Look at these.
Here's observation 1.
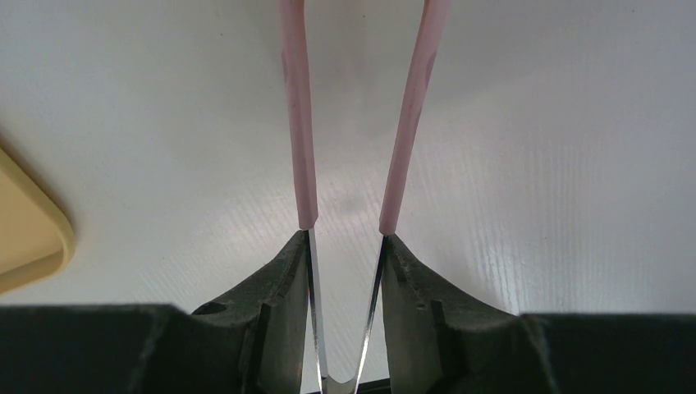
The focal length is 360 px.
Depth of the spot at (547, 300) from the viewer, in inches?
About 9.4 inches
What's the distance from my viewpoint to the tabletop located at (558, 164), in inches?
About 7.4 inches
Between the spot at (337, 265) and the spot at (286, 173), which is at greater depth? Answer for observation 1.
The spot at (337, 265)
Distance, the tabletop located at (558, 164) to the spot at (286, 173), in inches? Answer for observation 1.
About 5.8 inches
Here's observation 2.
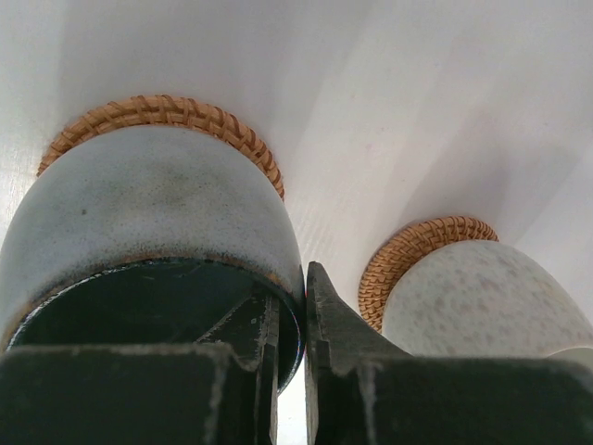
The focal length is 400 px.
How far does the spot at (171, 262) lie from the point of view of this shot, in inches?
About 3.6 inches
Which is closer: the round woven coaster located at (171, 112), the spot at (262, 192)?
The spot at (262, 192)
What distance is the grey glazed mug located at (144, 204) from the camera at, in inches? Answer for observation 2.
About 3.8 inches
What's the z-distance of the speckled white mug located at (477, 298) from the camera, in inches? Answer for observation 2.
About 7.2 inches
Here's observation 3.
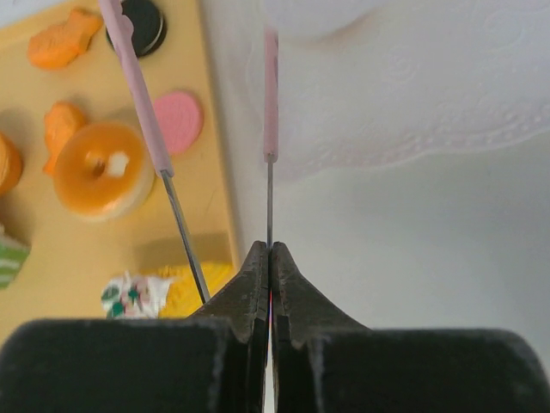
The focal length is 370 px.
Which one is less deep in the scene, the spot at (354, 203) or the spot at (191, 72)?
The spot at (354, 203)
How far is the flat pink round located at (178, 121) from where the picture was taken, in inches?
About 10.0 inches
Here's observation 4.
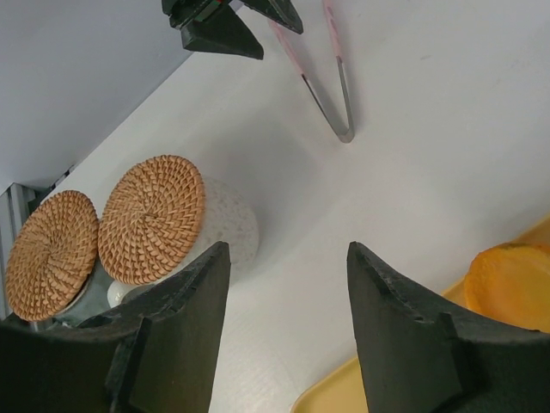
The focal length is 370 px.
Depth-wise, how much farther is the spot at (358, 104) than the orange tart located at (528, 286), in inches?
About 4.9 inches
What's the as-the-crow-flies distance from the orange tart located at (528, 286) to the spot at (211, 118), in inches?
About 13.0 inches
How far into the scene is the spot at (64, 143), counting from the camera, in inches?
About 22.0 inches
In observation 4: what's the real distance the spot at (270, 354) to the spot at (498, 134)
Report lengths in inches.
About 9.3 inches
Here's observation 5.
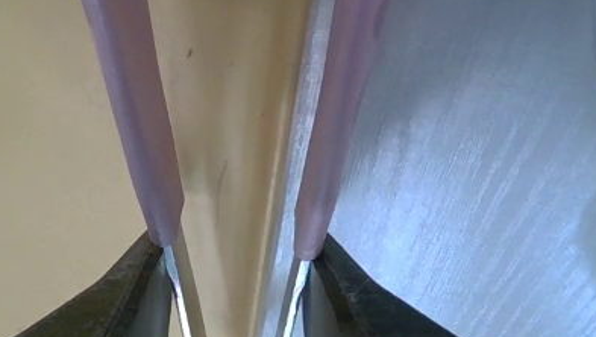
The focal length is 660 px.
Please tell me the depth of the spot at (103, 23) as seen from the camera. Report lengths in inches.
About 4.2 inches
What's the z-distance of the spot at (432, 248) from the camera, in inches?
About 6.3 inches
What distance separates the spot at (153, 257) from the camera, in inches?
About 4.6 inches
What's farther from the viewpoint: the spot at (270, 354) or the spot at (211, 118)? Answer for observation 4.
The spot at (211, 118)
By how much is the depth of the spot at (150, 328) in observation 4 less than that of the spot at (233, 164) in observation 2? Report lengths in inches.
2.0 inches
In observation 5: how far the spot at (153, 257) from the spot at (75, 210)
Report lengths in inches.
About 2.3 inches
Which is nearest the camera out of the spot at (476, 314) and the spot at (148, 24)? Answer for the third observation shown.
The spot at (476, 314)
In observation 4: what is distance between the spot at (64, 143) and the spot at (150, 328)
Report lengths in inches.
About 22.8 inches
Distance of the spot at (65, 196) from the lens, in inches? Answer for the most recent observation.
About 6.4 inches
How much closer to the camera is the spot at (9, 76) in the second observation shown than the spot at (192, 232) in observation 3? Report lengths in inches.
4.1 inches
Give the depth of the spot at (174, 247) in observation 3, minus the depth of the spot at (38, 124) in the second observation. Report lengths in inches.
3.7 inches
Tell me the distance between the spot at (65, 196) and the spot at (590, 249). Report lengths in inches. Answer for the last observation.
About 4.9 inches
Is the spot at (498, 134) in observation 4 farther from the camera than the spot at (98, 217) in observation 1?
Yes
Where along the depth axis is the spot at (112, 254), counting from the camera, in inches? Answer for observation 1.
About 8.9 inches
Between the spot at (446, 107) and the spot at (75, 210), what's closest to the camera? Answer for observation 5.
The spot at (446, 107)
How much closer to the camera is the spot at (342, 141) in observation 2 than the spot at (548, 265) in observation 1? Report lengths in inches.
1.3 inches
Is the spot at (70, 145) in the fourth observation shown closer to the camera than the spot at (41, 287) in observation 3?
No
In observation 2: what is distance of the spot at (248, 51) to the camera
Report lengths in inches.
About 6.2 inches
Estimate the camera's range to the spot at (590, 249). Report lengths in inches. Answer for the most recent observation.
About 6.0 inches
